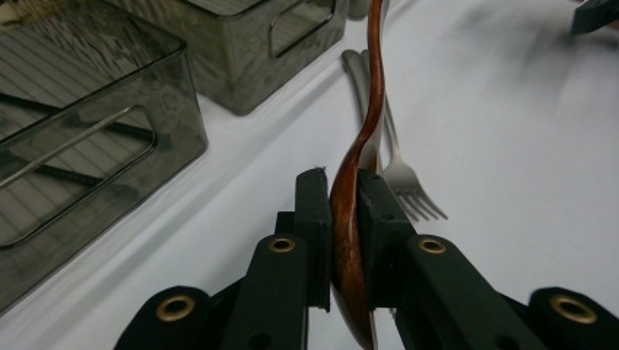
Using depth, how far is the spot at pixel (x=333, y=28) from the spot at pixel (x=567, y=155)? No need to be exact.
21 cm

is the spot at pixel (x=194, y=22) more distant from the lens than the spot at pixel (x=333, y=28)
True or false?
false

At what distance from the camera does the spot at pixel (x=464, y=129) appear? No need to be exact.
25 cm

